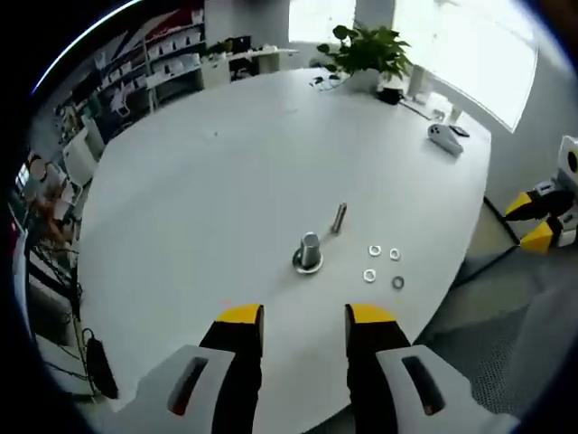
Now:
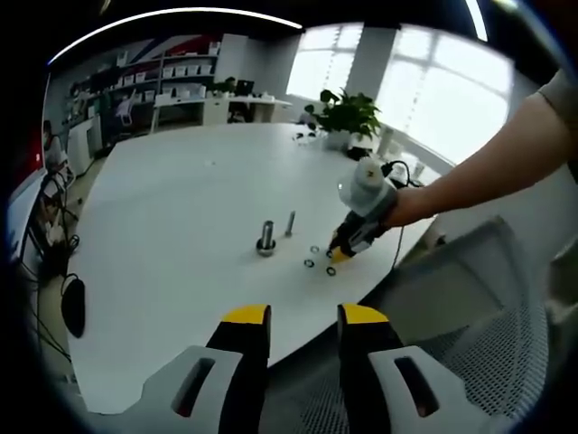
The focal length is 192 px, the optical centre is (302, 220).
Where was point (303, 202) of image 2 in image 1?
[346, 173]
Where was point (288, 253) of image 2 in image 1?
[339, 264]
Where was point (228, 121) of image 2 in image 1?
[232, 79]
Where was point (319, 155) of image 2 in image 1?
[346, 101]
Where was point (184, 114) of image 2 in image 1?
[184, 85]
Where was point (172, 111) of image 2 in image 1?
[169, 86]
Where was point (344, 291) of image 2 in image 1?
[416, 307]
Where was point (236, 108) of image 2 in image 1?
[237, 65]
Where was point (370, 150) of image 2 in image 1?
[402, 91]
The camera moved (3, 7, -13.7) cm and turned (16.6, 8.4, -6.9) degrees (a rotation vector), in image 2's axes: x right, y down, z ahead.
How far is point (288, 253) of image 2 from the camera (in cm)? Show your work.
In image 1: (339, 264)
Lens distortion: small
Without the rotation = (339, 264) rotated by (-16.6, -8.4, 6.9) degrees = (303, 330)
Parallax in y = 330 - 253 = 77 px
Pixels from centre = 330 - 220 = 110 px
Depth = (focal length · move down - pixels from centre · move ahead) / parallax = (192 · 7 - 110 · (-13.7)) / 77 = (1344 - (-1507)) / 77 = 2851 / 77 = 37.0 cm
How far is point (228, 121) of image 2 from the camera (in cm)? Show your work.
In image 1: (232, 79)
Lens distortion: too large to triangulate
Depth by eye ≈ 331.4 cm
